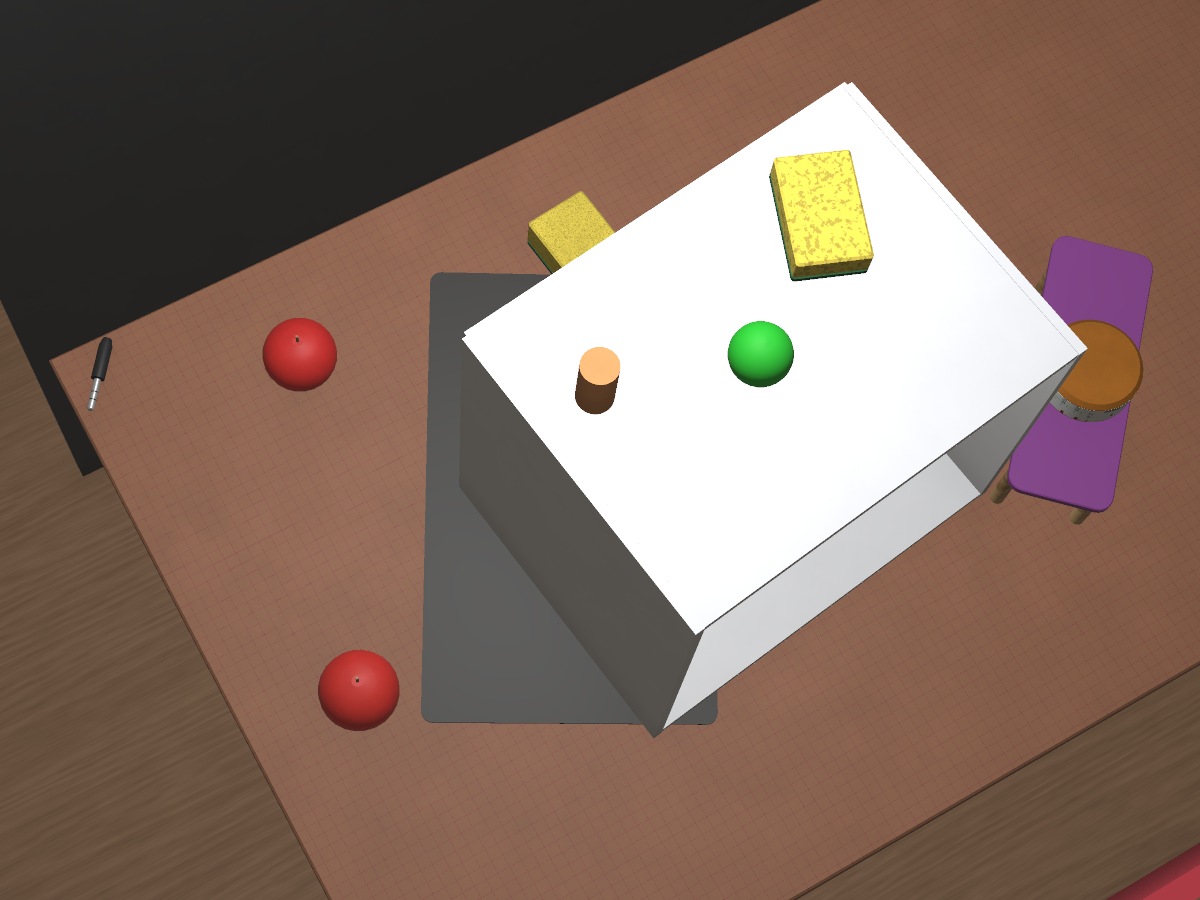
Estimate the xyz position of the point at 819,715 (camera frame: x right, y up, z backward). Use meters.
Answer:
(0.188, -0.228, -1.816)

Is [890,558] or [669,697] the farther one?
[890,558]

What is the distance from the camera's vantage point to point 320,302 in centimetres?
192.1

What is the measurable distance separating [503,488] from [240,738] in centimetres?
83.8

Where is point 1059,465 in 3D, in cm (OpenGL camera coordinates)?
(39.4, -1.3, -181.8)

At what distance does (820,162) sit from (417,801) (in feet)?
2.046

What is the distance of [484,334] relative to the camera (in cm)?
156.7

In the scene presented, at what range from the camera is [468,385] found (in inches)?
64.09

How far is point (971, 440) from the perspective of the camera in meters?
1.839

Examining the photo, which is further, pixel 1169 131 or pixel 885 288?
pixel 1169 131

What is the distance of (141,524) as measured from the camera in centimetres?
183.5

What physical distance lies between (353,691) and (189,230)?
2.044ft

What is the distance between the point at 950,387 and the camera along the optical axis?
62.10 inches

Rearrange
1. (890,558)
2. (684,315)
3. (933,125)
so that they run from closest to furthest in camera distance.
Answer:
(684,315)
(890,558)
(933,125)

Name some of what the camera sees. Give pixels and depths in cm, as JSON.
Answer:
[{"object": "sponge", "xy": [821, 215], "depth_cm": 158.9}, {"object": "can", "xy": [1100, 374], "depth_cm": 181.2}]

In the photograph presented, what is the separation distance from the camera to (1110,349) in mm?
1821

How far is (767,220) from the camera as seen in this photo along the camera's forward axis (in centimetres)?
161.6

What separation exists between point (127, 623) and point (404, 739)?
2.601ft
